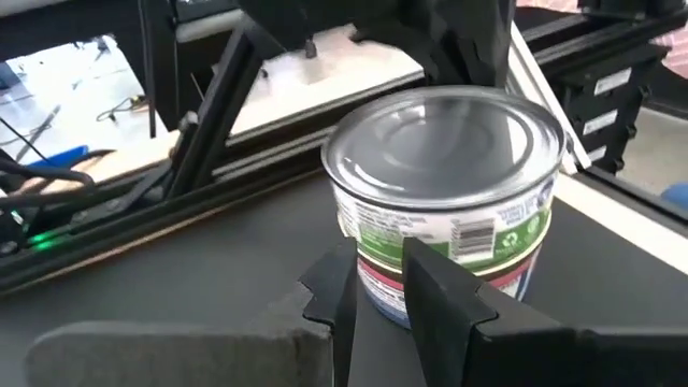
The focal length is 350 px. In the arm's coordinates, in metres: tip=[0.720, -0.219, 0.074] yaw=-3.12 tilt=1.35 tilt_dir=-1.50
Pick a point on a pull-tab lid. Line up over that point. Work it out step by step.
Pull-tab lid: pixel (443, 148)
Going straight down, the gripper lands at: (379, 257)
Offset right in the picture ≈ 0.026 m
Offset up in the picture ≈ 0.022 m
Picture right, in the arm's axes = (cos(yaw), sin(yaw)) = (cos(-3.12), sin(-3.12)) = (-1.000, -0.022)
Picture up, in the arm's axes = (-sin(yaw), cos(yaw)) = (0.022, -1.000)
Move = offset right × picture right + offset up × picture up = 0.026 × (-1.000, -0.022) + 0.022 × (0.022, -1.000) = (-0.026, -0.023) m
Target = tip + move = (0.720, -0.219) + (-0.026, -0.023) = (0.694, -0.242) m
Length of the move = √((-0.026)² + (-0.023)²) = 0.035 m
Lined up already (within 0.02 m)? 0.035 ≥ 0.02, so no
